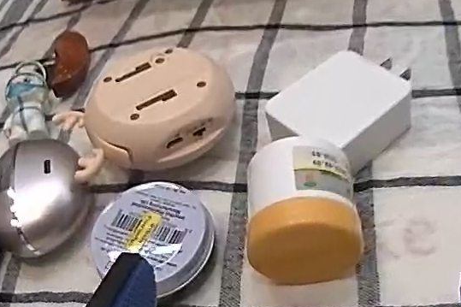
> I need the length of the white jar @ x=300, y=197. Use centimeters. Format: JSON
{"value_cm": 5.2}
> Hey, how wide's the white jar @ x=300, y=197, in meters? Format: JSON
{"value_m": 0.036}
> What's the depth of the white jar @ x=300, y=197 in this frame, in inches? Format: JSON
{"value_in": 6.7}
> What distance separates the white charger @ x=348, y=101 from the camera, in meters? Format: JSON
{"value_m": 0.222}
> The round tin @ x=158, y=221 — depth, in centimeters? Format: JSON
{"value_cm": 19.4}
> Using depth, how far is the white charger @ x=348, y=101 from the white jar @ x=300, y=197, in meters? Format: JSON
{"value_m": 0.065}
